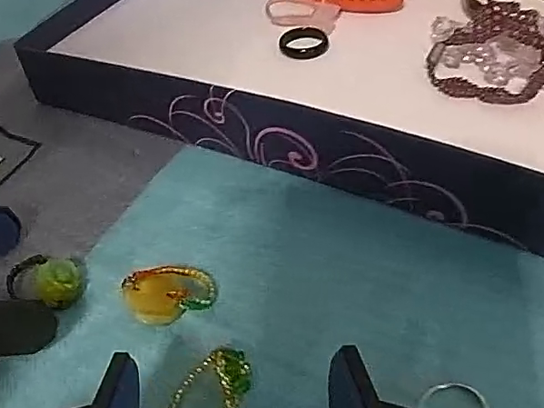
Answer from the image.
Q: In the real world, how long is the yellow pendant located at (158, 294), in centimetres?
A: 3 centimetres or so.
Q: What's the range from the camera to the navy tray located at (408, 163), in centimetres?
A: Roughly 15 centimetres from the viewpoint.
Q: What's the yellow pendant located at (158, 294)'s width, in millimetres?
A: About 16 millimetres, judging by the image.
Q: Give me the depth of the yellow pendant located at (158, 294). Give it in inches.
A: About 6 inches from the camera.
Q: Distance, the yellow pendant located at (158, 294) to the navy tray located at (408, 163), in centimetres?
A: That's roughly 8 centimetres.
